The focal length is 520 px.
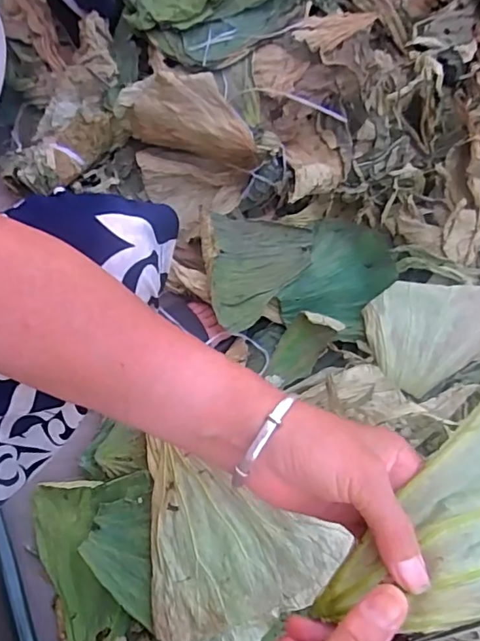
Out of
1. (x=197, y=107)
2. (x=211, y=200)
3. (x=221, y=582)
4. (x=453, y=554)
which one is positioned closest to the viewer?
(x=453, y=554)

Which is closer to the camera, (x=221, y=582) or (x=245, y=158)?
(x=221, y=582)

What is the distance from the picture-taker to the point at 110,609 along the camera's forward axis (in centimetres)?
63.1

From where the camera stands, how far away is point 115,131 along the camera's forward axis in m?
0.893

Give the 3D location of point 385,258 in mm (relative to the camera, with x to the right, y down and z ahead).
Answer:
(229, -95, 833)

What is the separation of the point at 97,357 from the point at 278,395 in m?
0.102

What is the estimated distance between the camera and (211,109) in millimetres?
814

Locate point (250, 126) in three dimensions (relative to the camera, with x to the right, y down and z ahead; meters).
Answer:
(0.017, -0.304, 0.859)

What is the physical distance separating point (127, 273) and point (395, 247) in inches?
22.72

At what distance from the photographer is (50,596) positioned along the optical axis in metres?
0.667

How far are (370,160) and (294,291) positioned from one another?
10.40 inches

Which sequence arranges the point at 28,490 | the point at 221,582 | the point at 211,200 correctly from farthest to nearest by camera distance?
the point at 211,200 → the point at 28,490 → the point at 221,582

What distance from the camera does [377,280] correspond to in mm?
831

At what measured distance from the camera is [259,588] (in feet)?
1.937

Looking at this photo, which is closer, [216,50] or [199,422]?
[199,422]

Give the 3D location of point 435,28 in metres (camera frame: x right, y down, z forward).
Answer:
(0.351, -0.520, 0.998)

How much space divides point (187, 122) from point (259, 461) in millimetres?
662

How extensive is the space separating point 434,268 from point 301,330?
0.756ft

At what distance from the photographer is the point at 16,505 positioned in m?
0.700

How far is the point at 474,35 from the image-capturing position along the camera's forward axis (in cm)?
101.2

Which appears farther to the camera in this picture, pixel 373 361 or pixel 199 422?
pixel 373 361

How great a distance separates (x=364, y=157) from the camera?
87.6cm

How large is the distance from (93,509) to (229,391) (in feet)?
1.614
